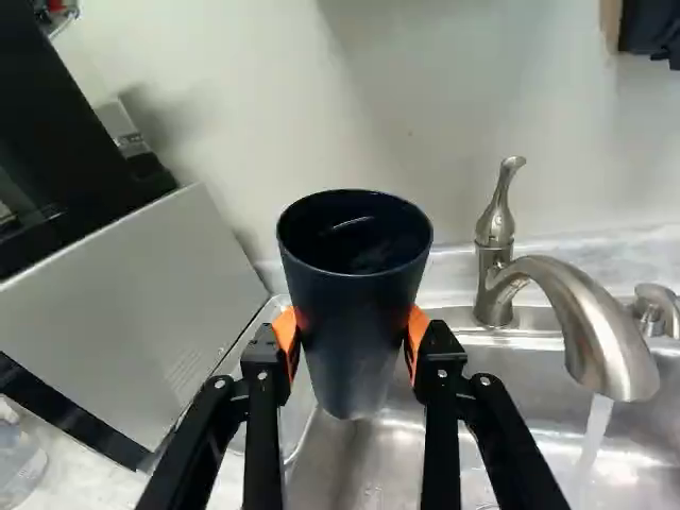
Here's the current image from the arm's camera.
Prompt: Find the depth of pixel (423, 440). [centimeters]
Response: 48.3 cm

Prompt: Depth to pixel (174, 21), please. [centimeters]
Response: 38.7 cm

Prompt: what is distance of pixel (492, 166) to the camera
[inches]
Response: 15.3 in

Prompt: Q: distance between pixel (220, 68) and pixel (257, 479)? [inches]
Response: 21.4 in

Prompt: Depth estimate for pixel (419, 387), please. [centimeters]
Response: 13.3 cm

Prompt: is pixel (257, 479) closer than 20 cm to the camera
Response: Yes

